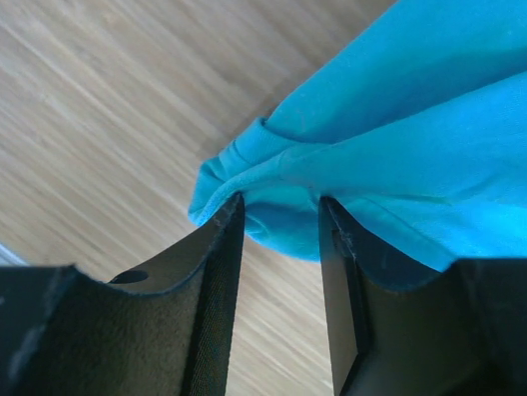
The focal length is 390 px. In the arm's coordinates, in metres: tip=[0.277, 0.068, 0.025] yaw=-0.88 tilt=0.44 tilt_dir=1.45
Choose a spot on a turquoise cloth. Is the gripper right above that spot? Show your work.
Turquoise cloth: at (456, 126)
Going straight down, the gripper lands at: (286, 199)
Gap right in the picture ≈ 0.055 m
Gap up in the picture ≈ 0.037 m
Picture right, in the arm's axes = (cos(yaw), sin(yaw)) = (cos(-0.88), sin(-0.88)) = (0.637, -0.771)
Picture up, in the arm's axes = (-sin(yaw), cos(yaw)) = (0.771, 0.637)
Move = gap right × picture right + gap up × picture up = 0.055 × (0.637, -0.771) + 0.037 × (0.771, 0.637) = (0.064, -0.019) m
New position = tip + move = (0.277, 0.068) + (0.064, -0.019) = (0.341, 0.049) m
Length of the move = √(0.064² + (-0.019)²) = 0.067 m
Lined up (within 0.02 m)? 0.067 ≥ 0.02, so no
